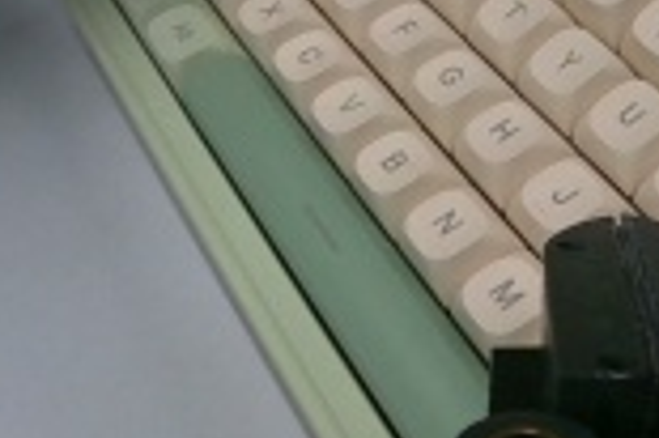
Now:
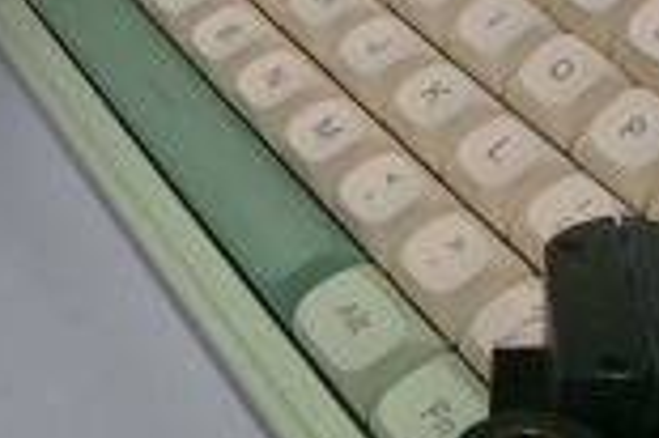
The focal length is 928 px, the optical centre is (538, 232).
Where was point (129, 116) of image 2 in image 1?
[287, 250]
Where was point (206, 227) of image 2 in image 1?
[367, 387]
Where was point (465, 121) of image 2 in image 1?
out of view
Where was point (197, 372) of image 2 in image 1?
out of view
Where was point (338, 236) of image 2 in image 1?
hidden
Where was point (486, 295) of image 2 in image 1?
out of view
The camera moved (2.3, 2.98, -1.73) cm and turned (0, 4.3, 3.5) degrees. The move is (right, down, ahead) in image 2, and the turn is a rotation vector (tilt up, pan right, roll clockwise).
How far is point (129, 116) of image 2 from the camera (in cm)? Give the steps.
In image 1: (287, 250)
Lens distortion: small
Without the rotation = (287, 250) rotated by (0, -4.3, -3.5) degrees = (212, 268)
Disparity in y = 268 − 116 = 152 px
Pixels from centre = 268 − 232 = 36 px
Depth = (focal length × move down − pixels from centre × move ahead) ÷ disparity = (928 × 2.98 − 36 × (-1.73)) ÷ 152 = (2765.44 − (-62.28)) ÷ 152 = 2827.72 ÷ 152 = 18.6 cm
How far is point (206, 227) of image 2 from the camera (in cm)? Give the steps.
In image 1: (367, 387)
Lens distortion: small
Without the rotation = (367, 387) rotated by (0, -4.3, -3.5) degrees = (304, 402)
Disparity in y = 402 − 227 = 175 px
Pixels from centre = 402 − 232 = 170 px
Depth = (focal length × move down − pixels from centre × move ahead) ÷ disparity = (928 × 2.98 − 170 × (-1.73)) ÷ 175 = (2765.44 − (-294.1)) ÷ 175 = 3059.54 ÷ 175 = 17.5 cm
